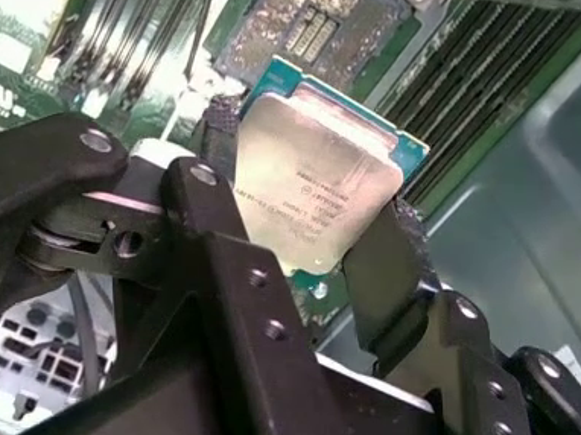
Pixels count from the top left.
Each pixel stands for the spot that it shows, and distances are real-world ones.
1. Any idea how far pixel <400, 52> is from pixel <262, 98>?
About 0.112 m.
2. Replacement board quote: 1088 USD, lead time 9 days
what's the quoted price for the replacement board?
1088 USD
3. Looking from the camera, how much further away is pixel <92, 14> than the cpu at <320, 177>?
About 0.071 m.
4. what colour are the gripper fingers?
Black
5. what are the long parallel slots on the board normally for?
Holding memory modules
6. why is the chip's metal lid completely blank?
It isn't blank; there are several lines of text marked on it.
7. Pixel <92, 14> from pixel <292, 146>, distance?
About 0.120 m.
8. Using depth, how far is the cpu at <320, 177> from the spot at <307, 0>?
About 0.101 m.
